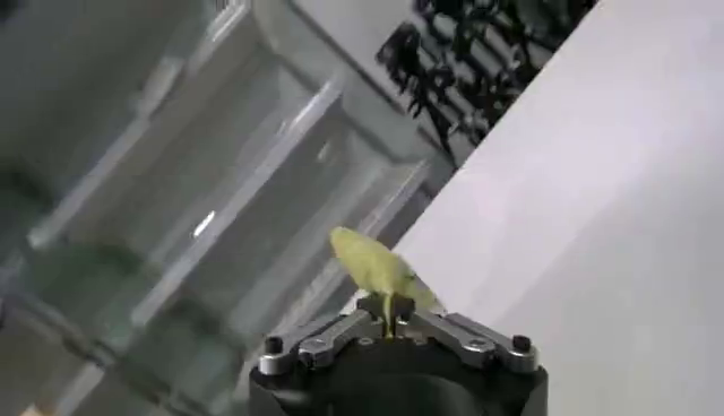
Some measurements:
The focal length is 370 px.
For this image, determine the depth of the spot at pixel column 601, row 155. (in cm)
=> ~38.0 cm
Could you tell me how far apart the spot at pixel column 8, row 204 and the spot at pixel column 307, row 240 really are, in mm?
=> ~995 mm
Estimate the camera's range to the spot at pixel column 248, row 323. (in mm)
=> ~1424 mm
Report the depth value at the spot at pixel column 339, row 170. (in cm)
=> ~146.3 cm
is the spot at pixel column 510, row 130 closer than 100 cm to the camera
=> Yes
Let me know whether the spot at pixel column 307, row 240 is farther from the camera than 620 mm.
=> Yes
